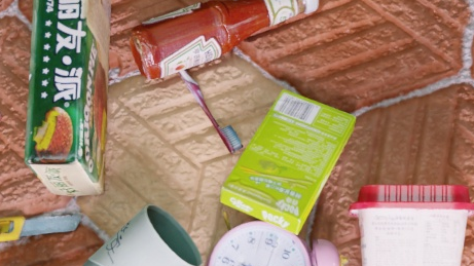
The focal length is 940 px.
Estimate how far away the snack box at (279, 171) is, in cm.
95.7
